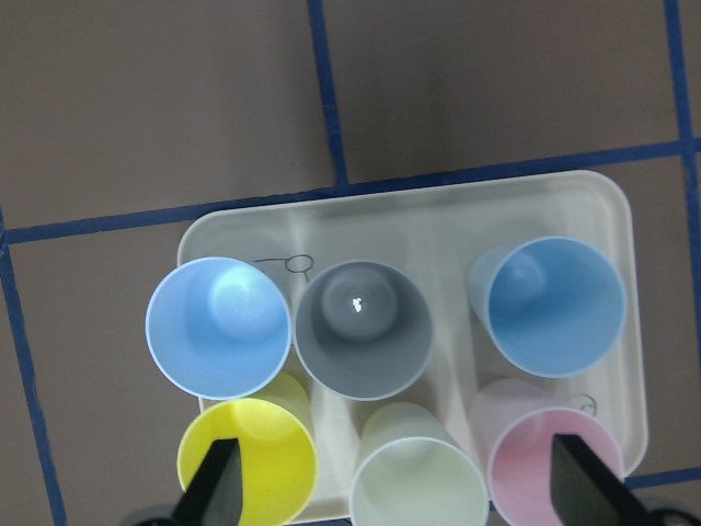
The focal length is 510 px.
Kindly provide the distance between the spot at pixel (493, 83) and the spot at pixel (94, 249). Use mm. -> 262
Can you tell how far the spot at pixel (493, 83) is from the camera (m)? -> 0.310
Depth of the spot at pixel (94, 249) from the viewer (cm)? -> 30.6
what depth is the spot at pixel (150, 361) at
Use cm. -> 31.3
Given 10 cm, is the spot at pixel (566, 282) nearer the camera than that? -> no
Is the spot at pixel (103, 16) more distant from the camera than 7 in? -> yes
